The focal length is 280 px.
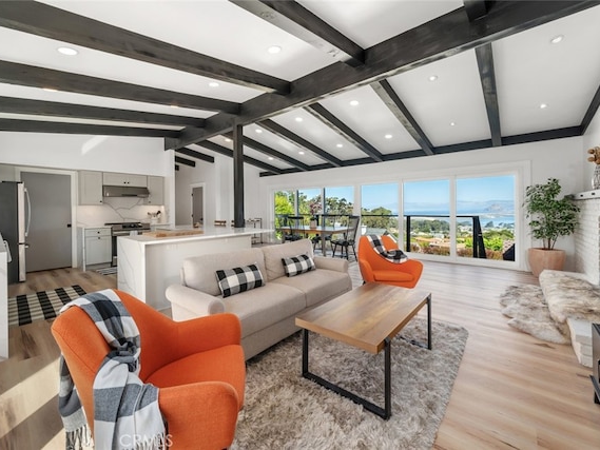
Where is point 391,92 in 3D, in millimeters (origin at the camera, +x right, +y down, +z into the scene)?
(1278, -1849, 3822)

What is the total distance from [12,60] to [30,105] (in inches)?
49.8

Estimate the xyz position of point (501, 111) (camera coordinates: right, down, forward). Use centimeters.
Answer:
(324, -184, 439)

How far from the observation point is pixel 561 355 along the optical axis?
88.4 inches

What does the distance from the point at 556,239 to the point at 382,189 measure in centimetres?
356

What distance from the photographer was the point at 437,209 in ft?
20.7

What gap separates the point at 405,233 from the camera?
6.81 metres

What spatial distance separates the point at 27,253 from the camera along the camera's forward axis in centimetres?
532

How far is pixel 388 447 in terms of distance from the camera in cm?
142

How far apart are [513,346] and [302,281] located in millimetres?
1995

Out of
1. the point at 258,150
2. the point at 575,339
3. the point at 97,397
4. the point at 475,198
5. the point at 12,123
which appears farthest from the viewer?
the point at 258,150

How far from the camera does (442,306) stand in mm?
3427

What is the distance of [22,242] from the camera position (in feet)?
15.0

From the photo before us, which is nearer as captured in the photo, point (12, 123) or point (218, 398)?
point (218, 398)

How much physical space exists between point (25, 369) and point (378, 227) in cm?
669

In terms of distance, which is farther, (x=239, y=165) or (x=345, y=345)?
(x=239, y=165)

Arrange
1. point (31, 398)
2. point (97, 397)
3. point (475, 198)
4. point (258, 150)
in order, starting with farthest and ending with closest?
1. point (258, 150)
2. point (475, 198)
3. point (31, 398)
4. point (97, 397)

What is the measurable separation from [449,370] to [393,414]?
0.72 meters

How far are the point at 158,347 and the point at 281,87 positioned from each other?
3.37 metres

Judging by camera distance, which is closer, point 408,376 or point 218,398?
point 218,398

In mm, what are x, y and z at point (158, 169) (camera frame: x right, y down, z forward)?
(-3372, -1339, 6691)

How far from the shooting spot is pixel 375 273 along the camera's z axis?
3439 millimetres

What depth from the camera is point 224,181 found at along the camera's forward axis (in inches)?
345
